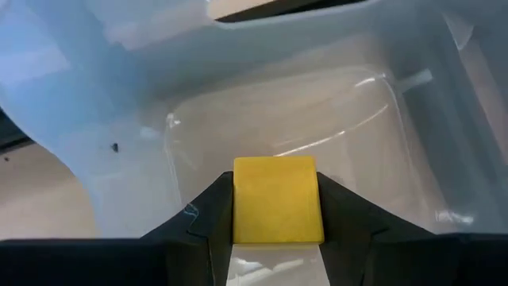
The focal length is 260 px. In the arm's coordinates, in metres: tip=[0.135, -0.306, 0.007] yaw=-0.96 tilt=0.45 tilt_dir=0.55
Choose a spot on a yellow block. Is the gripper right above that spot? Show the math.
Yellow block: at (275, 202)
Where the gripper would land: (278, 186)
Error right in the image ~ -0.004 m
Error up in the image ~ -0.004 m
Image right, in the arm's axes = (cos(yaw), sin(yaw)) = (cos(-0.96), sin(-0.96)) = (0.574, -0.819)
Image up, in the arm's axes = (-sin(yaw), cos(yaw)) = (0.819, 0.574)
Move = error right * image right + error up * image up = -0.004 * (0.574, -0.819) + (-0.004) * (0.819, 0.574) = (-0.006, 0.001) m
Target = tip + move = (0.135, -0.306) + (-0.006, 0.001) = (0.129, -0.305) m
Distance to move = sqrt((-0.006)**2 + 0.001**2) = 0.006 m
Lined up (within 0.02 m)? 0.006 < 0.02, so yes
